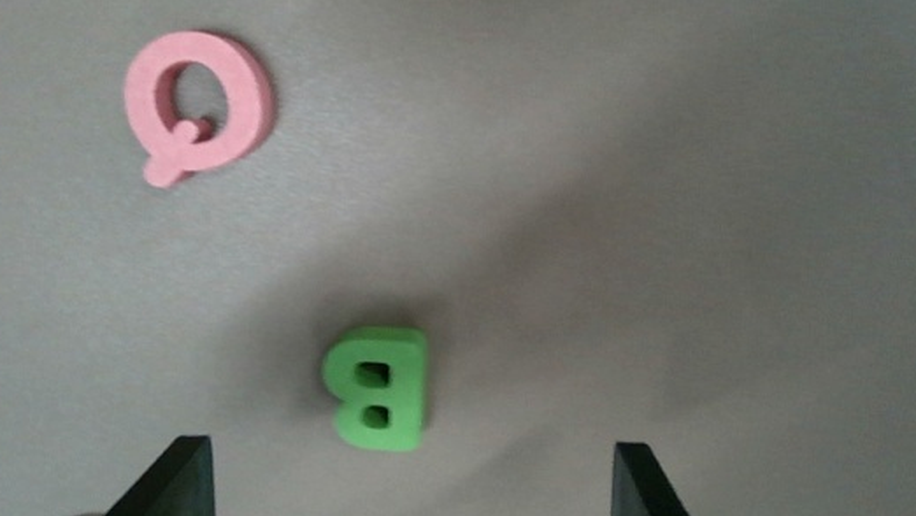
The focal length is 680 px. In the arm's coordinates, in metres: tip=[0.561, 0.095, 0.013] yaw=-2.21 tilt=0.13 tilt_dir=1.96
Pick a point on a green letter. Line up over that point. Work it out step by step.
Green letter: pixel (374, 369)
Spot straight below the gripper: (419, 450)
Gap right in the image ≈ -0.012 m
Gap up in the image ≈ 0.020 m
Image right, in the arm's axes = (cos(yaw), sin(yaw)) = (cos(-2.21), sin(-2.21)) = (-0.597, -0.803)
Image up, in the arm's axes = (-sin(yaw), cos(yaw)) = (0.803, -0.597)
Move = gap right × image right + gap up × image up = -0.012 × (-0.597, -0.803) + 0.020 × (0.803, -0.597) = (0.023, -0.002) m
Goal = tip + move = (0.561, 0.095) + (0.023, -0.002) = (0.584, 0.093) m
Distance to move = √(0.023² + (-0.002)²) = 0.023 m
Lined up before moving (within 0.02 m)? 0.023 ≥ 0.02, so no
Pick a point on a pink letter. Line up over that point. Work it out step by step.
Pink letter: pixel (179, 144)
Spot straight below the gripper: (419, 450)
Gap right in the image ≈ -0.055 m
Gap up in the image ≈ 0.080 m
Image right, in the arm's axes = (cos(yaw), sin(yaw)) = (cos(-2.21), sin(-2.21)) = (-0.597, -0.803)
Image up, in the arm's axes = (-sin(yaw), cos(yaw)) = (0.803, -0.597)
Move = gap right × image right + gap up × image up = -0.055 × (-0.597, -0.803) + 0.080 × (0.803, -0.597) = (0.097, -0.004) m
Goal = tip + move = (0.561, 0.095) + (0.097, -0.004) = (0.658, 0.091) m
Distance to move = √(0.097² + (-0.004)²) = 0.097 m
Lined up before moving (within 0.02 m)? 0.097 ≥ 0.02, so no
